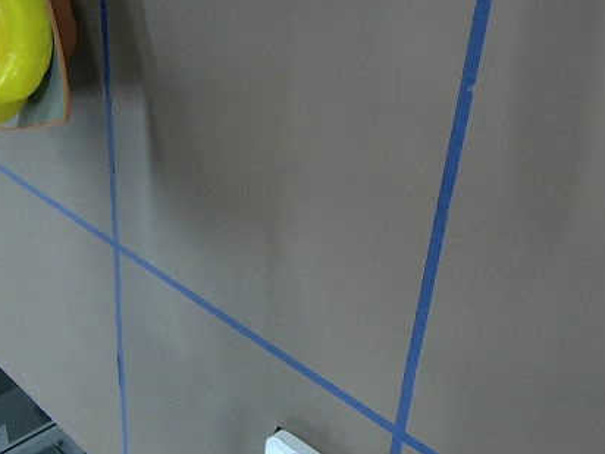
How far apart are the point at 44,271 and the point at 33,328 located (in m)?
0.138

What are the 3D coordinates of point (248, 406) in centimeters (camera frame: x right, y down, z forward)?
(-5.4, 18.1, 69.5)

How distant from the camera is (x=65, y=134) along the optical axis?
788 millimetres

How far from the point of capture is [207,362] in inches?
28.49

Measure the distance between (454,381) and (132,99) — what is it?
407mm

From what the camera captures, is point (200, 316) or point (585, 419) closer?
point (585, 419)

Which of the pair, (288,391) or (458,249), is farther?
(288,391)

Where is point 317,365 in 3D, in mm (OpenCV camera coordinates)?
(14, 121, 600)

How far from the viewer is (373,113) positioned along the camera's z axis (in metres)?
0.472

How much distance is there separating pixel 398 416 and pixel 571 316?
0.189 m

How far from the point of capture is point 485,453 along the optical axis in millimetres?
495

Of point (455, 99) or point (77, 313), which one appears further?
point (77, 313)

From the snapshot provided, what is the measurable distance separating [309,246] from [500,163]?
19.5 centimetres

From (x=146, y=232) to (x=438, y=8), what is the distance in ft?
1.411

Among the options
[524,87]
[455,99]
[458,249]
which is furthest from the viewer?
[458,249]

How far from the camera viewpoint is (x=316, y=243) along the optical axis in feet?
1.816

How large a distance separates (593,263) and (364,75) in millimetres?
196

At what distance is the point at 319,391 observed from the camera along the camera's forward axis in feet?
1.999

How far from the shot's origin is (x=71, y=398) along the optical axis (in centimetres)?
101.7

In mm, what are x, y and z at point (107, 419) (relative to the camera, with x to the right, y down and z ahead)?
(-263, 261, 947)

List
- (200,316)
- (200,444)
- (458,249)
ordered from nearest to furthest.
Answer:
(458,249) < (200,316) < (200,444)

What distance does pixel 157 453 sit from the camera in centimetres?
87.1

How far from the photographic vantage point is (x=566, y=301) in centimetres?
41.2
